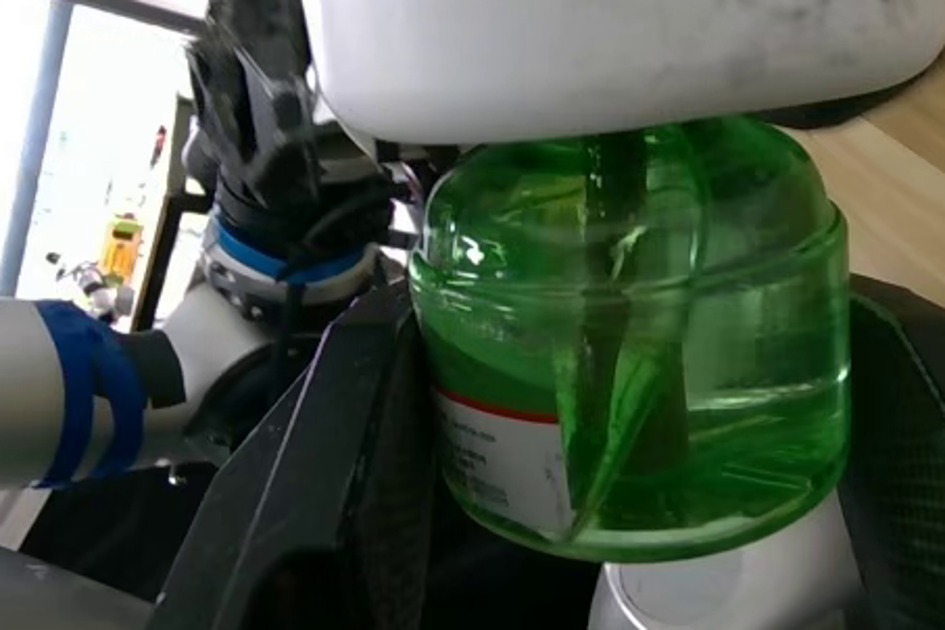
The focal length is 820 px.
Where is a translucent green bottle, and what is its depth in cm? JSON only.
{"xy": [631, 297], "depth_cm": 6.8}
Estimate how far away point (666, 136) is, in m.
0.07
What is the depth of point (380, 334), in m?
0.08
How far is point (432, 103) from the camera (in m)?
0.06
